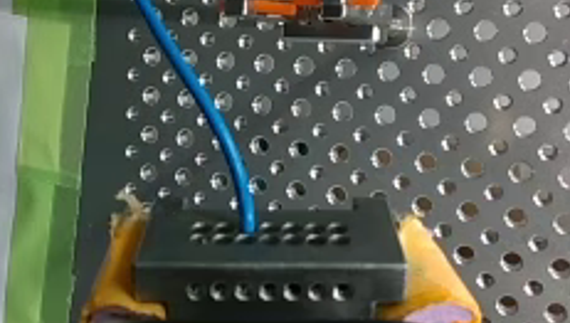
<question>Of the orange clip at pixel [280, 6] and the point at [104, 141], which sits deeper in the scene?</question>
<answer>The point at [104, 141]</answer>
<question>Of the point at [287, 62] and the point at [25, 193], which sits deeper in the scene?</question>
<answer>The point at [25, 193]</answer>
<question>Does the gap between the lens and the point at [393, 171] exceed 25 cm?</question>
<answer>Yes</answer>
<question>If I'm looking through this camera, how far away is the point at [512, 168] in cm?</question>
<answer>33.1 cm</answer>
<question>What's the as-the-crow-flies distance from the point at [524, 104] to the point at [104, 141] in cm?</question>
<answer>20.8 cm</answer>
